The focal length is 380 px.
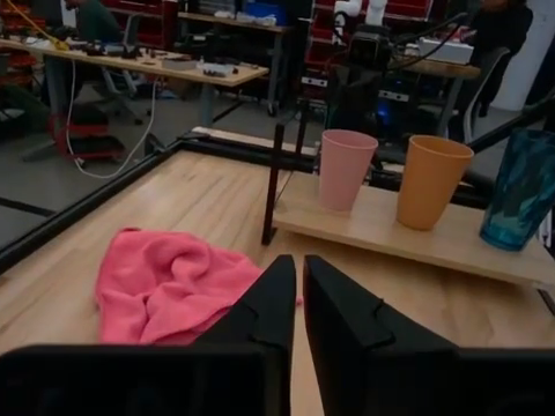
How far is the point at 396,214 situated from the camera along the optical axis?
0.596 m

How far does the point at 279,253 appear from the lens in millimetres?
530

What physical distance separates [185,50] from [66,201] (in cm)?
110.0

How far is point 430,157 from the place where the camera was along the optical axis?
19.58 inches

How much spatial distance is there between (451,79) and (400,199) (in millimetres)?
2088

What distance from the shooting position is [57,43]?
2.228 m

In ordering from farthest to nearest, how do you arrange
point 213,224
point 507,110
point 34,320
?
1. point 507,110
2. point 213,224
3. point 34,320

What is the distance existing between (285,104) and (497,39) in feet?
6.752

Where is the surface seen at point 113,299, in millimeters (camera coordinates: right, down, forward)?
(-170, 96, 383)

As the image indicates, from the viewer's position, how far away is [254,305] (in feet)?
0.240

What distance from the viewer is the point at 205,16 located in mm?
3593

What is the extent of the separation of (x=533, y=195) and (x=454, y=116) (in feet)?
7.076

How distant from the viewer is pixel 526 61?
4271 mm

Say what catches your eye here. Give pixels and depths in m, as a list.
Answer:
- orange cup [431,180]: 0.513 m
- pink cup [347,168]: 0.539 m
- shelf [417,237]: 0.541 m
- teal cup [531,187]: 0.501 m

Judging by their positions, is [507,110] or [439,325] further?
[507,110]

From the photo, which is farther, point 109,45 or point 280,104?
point 280,104

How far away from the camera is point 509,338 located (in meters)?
0.440

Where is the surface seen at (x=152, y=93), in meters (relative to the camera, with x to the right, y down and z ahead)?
(-1.180, -1.080, 3.493)
